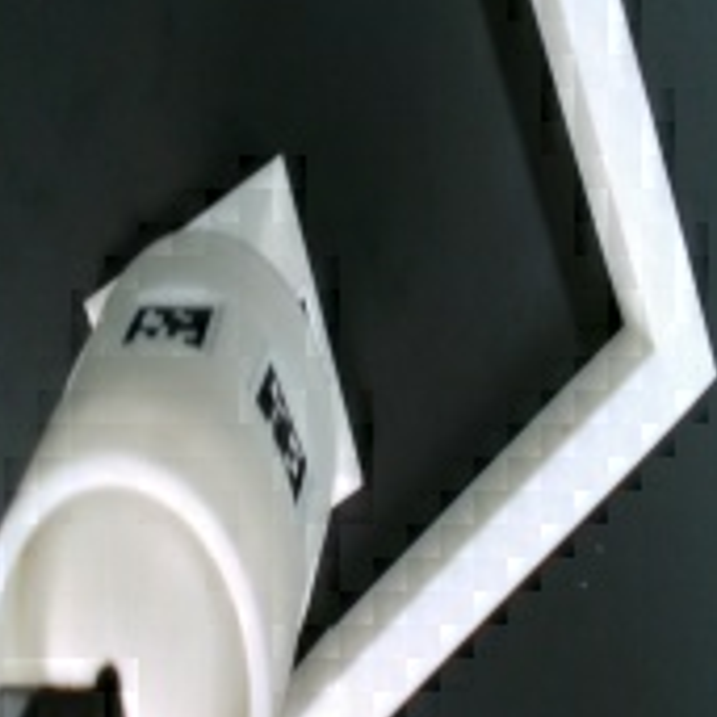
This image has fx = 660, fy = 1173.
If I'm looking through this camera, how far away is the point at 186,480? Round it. About 13cm
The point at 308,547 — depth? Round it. About 19cm
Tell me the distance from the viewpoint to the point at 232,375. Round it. About 17cm
